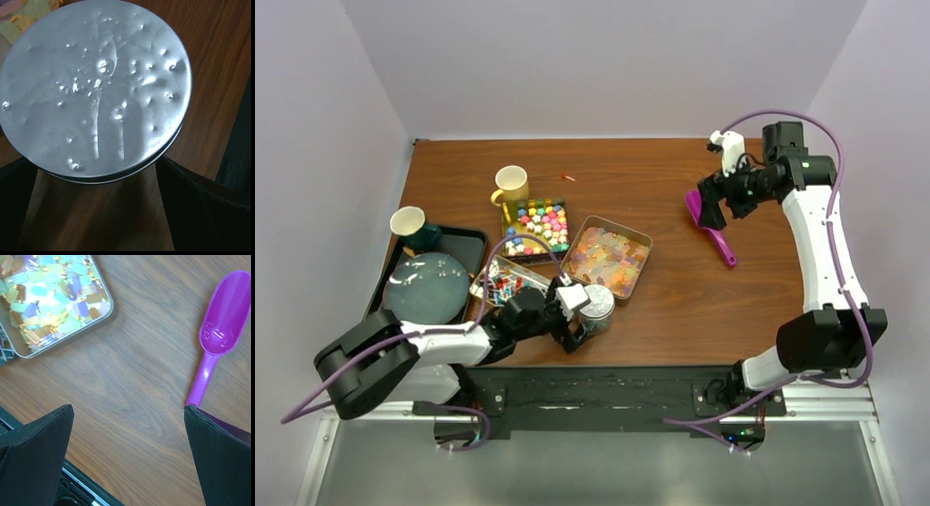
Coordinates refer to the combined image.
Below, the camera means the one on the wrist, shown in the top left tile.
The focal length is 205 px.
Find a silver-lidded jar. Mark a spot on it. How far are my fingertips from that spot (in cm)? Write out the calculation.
Where the fingertips would meet: pixel (96, 160), depth ≈ 14.8 cm
Silver-lidded jar: pixel (94, 89), depth ≈ 8.3 cm
Ahead = object depth - fingertip depth = 8.3 - 14.8 = -6.5 cm
Right of the fingertips ≈ 0.3 cm
Down from the fingertips ≈ -4.0 cm
Distance = sqrt(ahead^2 + right^2 + down^2) = sqrt((-6.5)^2 + 0.3^2 + (-4.0)^2) = 7.6 cm
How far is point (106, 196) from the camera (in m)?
0.17
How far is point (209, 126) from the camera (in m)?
0.19
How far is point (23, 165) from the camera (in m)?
0.12
